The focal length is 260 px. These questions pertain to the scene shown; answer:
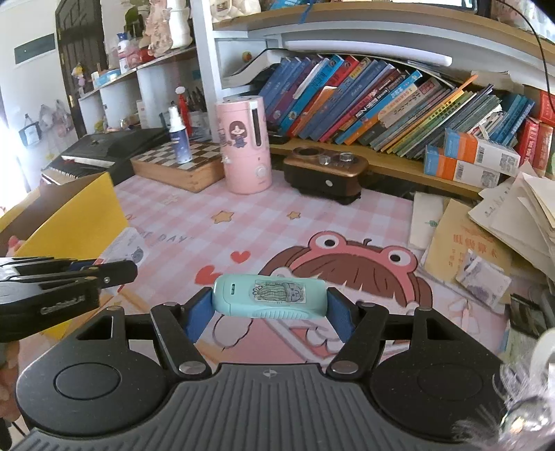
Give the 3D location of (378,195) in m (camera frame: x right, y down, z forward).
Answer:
(0.188, -0.060, 0.412)

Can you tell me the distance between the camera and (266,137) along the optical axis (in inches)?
16.40

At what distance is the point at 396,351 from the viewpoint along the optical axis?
0.184 metres

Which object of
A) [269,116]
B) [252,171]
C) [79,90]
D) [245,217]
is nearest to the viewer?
[245,217]

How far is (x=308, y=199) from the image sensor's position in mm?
419

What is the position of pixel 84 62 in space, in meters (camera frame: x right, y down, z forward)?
(-1.394, -1.273, 1.269)

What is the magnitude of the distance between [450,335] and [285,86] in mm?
561

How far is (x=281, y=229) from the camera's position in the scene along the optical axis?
36.2 centimetres

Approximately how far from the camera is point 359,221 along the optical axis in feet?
1.166

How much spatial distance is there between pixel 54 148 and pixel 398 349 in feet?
9.372

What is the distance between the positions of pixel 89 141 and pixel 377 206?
1.226m

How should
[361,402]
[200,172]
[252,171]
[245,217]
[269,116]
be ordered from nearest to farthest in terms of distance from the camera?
[361,402] → [245,217] → [252,171] → [200,172] → [269,116]

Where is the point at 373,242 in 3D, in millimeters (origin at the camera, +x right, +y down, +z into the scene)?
(136, 16, 318)

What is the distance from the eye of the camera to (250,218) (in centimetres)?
39.0

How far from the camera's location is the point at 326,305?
12.3 cm

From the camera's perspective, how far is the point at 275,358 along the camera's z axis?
0.209 m

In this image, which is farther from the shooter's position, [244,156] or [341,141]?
[341,141]

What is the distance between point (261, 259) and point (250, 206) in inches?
5.05

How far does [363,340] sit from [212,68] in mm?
572

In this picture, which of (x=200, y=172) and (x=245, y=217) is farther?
(x=200, y=172)

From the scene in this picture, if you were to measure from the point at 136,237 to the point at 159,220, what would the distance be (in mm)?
221

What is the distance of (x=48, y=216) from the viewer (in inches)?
15.41

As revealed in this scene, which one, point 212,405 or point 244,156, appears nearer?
point 212,405
